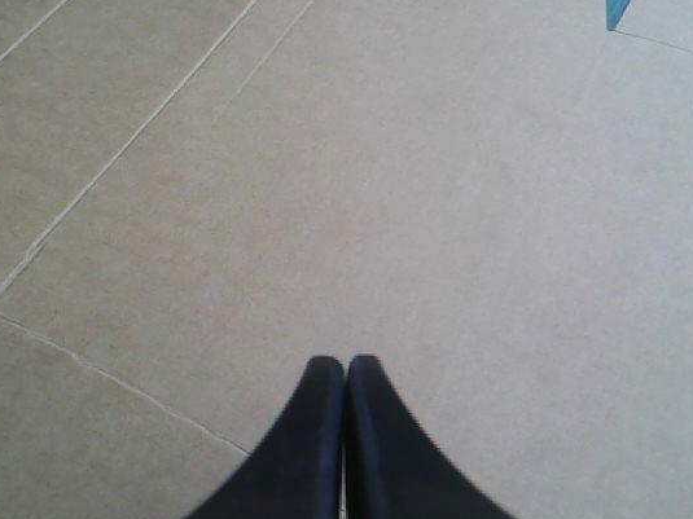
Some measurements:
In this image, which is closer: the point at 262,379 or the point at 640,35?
The point at 262,379 is nearer.
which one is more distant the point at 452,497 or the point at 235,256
That would be the point at 235,256.
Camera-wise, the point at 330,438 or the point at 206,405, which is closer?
The point at 330,438.
